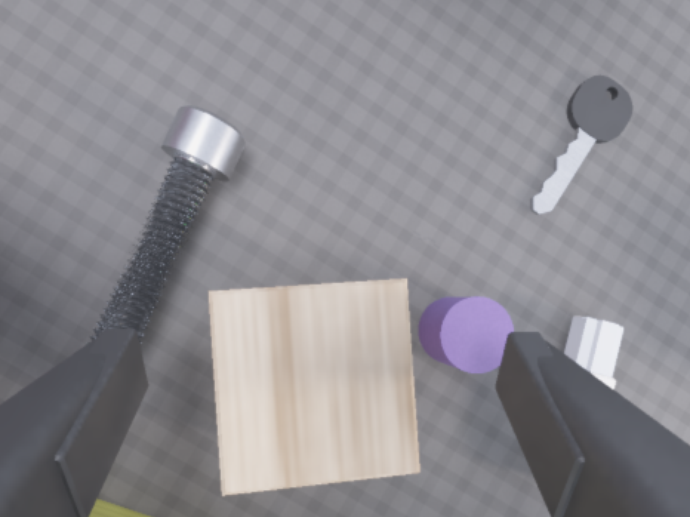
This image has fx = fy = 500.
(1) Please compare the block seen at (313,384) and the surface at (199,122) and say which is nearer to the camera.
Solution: Measured from the camera, the closer of the block seen at (313,384) and the surface at (199,122) is the block seen at (313,384).
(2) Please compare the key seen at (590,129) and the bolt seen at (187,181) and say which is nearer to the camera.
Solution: Measured from the camera, the closer of the key seen at (590,129) and the bolt seen at (187,181) is the bolt.
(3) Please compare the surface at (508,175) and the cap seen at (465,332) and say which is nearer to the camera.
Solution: Measured from the camera, the closer of the surface at (508,175) and the cap seen at (465,332) is the cap seen at (465,332).
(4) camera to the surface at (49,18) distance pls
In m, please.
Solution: Seen from the camera, the surface at (49,18) lies at a depth of 0.136 m.
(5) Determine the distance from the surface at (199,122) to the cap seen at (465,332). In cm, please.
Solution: The distance separating the surface at (199,122) and the cap seen at (465,332) is roughly 8.4 cm.
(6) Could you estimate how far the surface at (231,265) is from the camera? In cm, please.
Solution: The camera sees the surface at (231,265) at a depth of 13.8 cm.
